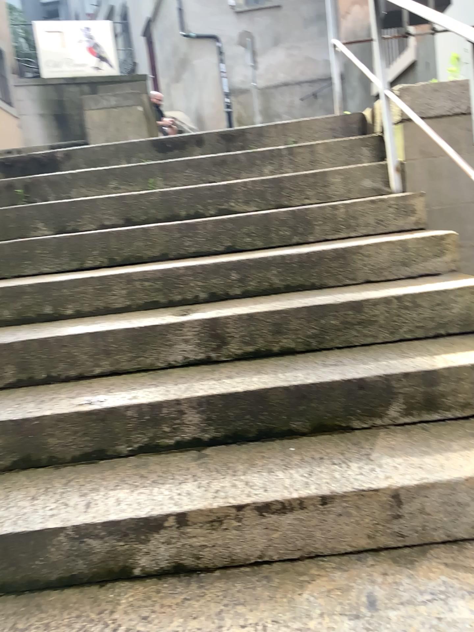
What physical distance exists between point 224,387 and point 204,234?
101cm

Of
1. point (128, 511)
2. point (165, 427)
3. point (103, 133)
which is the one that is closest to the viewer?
point (128, 511)

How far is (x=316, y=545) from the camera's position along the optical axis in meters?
1.26

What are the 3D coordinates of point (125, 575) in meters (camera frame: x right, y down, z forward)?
(-0.27, 0.64, 1.27)

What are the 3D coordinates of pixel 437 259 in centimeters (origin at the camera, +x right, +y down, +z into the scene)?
(81, -20, 212)

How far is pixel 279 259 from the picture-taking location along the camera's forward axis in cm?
211

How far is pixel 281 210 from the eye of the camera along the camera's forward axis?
243cm

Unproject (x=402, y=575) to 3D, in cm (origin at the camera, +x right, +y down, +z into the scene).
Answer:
(37, 59, 116)

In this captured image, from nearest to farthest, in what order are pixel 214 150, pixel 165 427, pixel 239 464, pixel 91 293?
pixel 239 464, pixel 165 427, pixel 91 293, pixel 214 150

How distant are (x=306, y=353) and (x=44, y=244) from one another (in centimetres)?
133

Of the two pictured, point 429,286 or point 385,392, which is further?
point 429,286

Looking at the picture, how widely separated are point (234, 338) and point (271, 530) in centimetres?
71

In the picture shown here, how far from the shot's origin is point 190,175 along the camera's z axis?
287 centimetres

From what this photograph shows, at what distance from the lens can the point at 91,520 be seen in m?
1.23

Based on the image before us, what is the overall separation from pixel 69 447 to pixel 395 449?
92cm

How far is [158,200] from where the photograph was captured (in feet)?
8.74

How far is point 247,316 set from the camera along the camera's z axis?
5.98 feet

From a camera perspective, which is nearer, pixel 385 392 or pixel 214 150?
pixel 385 392

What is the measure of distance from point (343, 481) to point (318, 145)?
2122mm

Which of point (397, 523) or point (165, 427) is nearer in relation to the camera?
point (397, 523)

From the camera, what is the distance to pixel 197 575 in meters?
1.25

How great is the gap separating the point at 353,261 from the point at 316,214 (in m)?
0.40

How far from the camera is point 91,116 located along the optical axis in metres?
4.61
